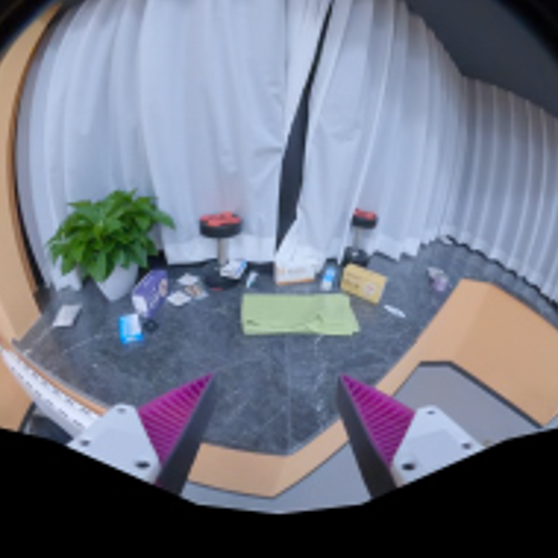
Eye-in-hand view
Input: Depth to the potted plant, please. I need it in m.
Output: 0.676
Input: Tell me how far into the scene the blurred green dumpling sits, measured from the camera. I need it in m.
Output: No blurred green dumpling in view
Input: please estimate depth for point (415, 227)
I need it in m.
Output: 1.283
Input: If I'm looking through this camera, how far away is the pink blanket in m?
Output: Pink blanket not found
